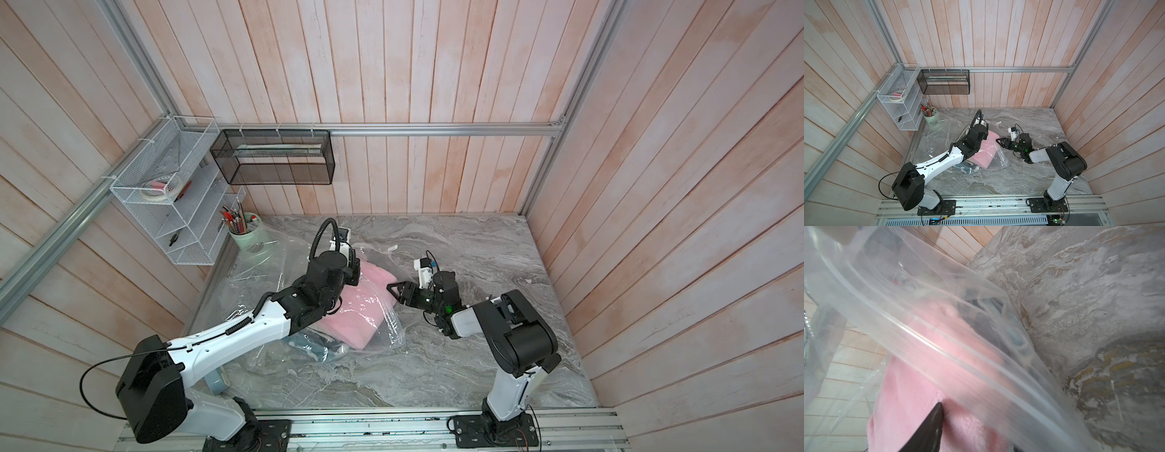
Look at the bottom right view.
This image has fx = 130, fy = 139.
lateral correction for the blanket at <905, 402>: Left.
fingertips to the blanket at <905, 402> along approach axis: 0.02 m.
